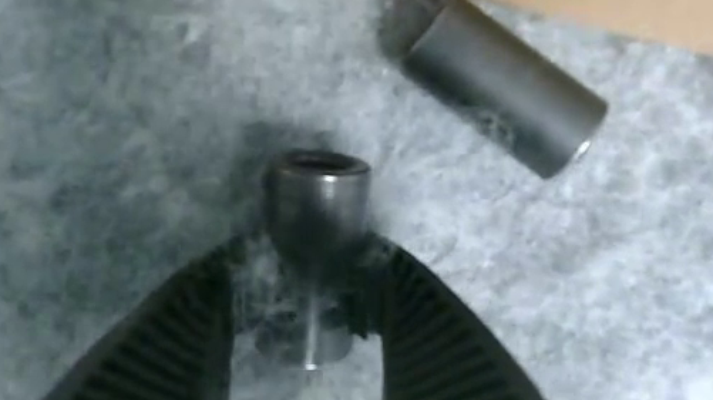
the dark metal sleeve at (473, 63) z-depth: 4 inches
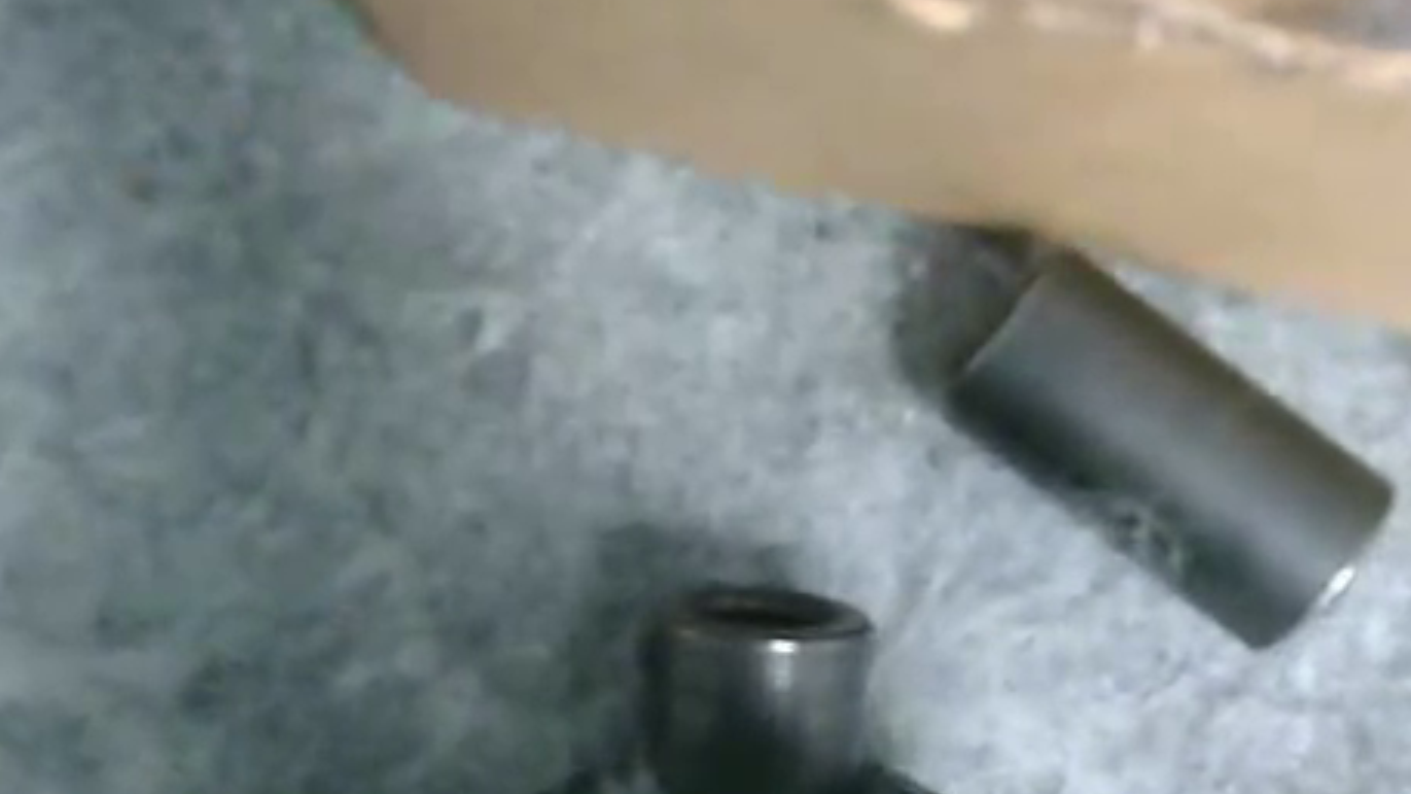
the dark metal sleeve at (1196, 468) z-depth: 4 inches
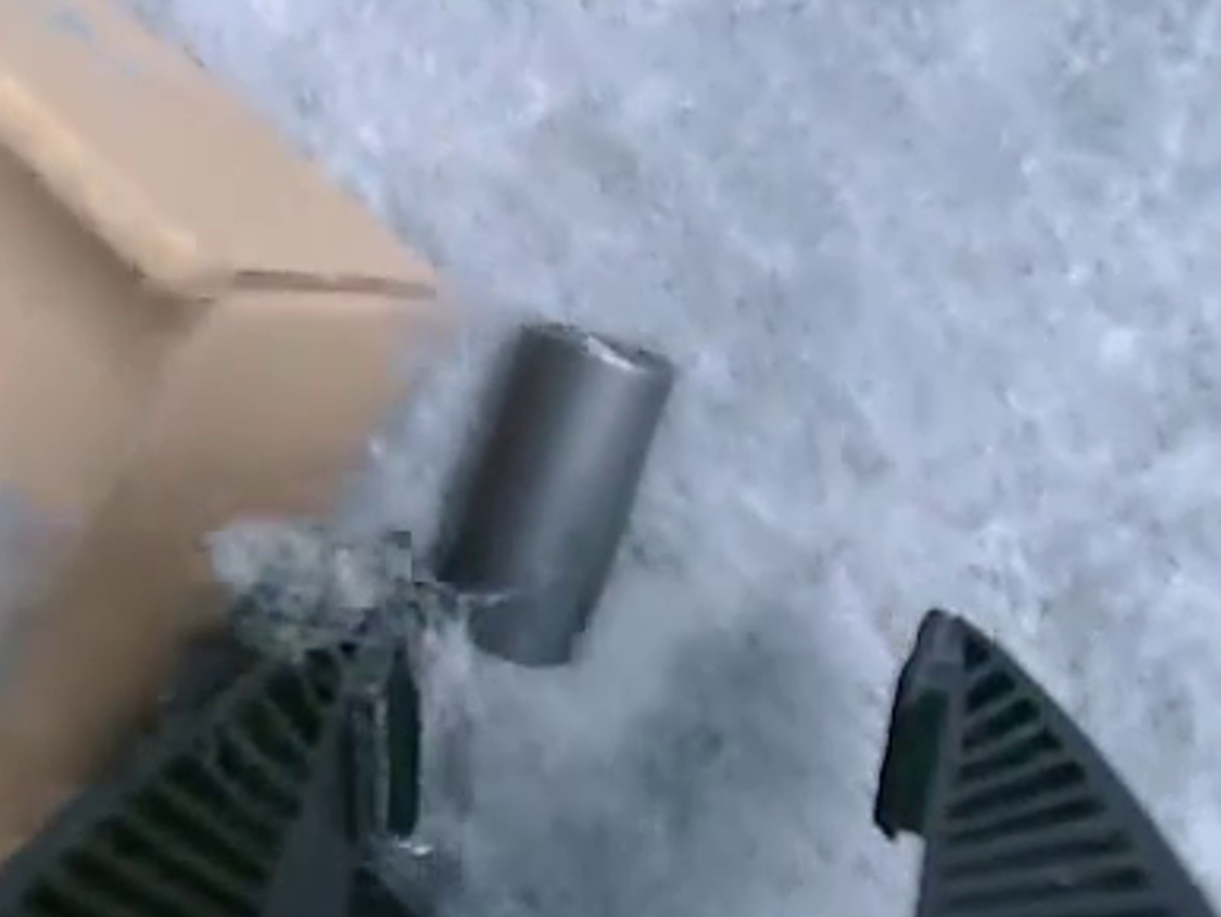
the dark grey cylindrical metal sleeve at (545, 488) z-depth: 6 inches
